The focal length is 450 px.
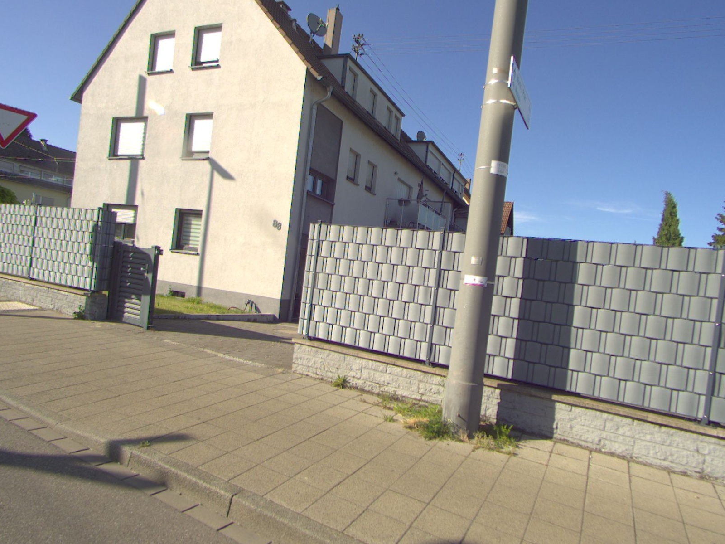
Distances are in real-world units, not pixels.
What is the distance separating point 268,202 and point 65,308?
5.99 metres

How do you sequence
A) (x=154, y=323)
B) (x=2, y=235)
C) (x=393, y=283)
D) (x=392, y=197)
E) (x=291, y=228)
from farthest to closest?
1. (x=392, y=197)
2. (x=291, y=228)
3. (x=2, y=235)
4. (x=154, y=323)
5. (x=393, y=283)

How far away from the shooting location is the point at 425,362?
500 cm

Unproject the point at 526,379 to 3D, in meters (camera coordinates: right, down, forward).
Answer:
(1.65, 1.04, 4.43)

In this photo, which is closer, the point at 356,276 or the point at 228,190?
the point at 356,276

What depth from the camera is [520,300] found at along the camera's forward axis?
4.51 meters

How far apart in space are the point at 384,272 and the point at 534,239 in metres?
1.71

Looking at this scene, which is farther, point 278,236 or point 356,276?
point 278,236

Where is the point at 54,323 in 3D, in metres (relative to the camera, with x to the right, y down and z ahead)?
(-5.21, 0.84, 7.65)

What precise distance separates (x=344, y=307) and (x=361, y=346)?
1.71 ft

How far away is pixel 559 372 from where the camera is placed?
4.27 metres

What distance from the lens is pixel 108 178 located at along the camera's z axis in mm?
16002

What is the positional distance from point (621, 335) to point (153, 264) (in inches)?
275

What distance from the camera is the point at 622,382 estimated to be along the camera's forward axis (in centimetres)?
404

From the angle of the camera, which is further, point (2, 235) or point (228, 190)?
point (228, 190)

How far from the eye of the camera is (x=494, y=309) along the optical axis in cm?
437

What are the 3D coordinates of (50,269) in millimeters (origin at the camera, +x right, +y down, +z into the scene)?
(-6033, -42, 8761)

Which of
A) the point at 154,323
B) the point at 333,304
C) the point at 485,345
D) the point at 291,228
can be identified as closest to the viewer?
the point at 485,345

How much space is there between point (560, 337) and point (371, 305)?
6.90 feet

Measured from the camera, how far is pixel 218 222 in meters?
13.8

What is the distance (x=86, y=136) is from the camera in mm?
16619

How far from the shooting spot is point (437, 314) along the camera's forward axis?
16.2 feet

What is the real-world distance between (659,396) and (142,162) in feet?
52.1
